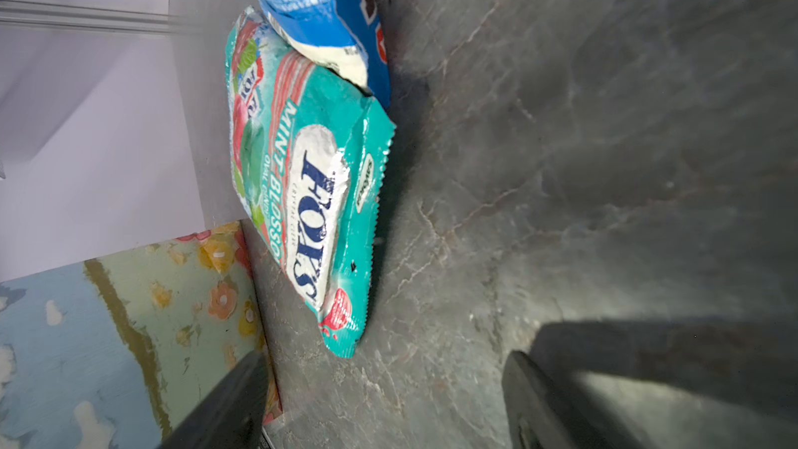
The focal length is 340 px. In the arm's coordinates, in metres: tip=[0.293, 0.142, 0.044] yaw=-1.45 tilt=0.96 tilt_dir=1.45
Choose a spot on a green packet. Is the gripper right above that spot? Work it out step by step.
Green packet: pixel (310, 134)
Spot straight below the gripper: (467, 323)
Gap right in the image ≈ -0.069 m
Gap up in the image ≈ 0.055 m
Image right, in the arm's axes = (cos(yaw), sin(yaw)) = (cos(-1.45), sin(-1.45)) = (0.121, -0.993)
Image up, in the arm's axes = (-sin(yaw), cos(yaw)) = (0.993, 0.121)
Move = gap right × image right + gap up × image up = -0.069 × (0.121, -0.993) + 0.055 × (0.993, 0.121) = (0.046, 0.075) m
New position = tip + move = (0.293, 0.142) + (0.046, 0.075) = (0.339, 0.217) m
Length of the move = √(0.046² + 0.075²) = 0.088 m
Lined up (within 0.02 m)? 0.088 ≥ 0.02, so no
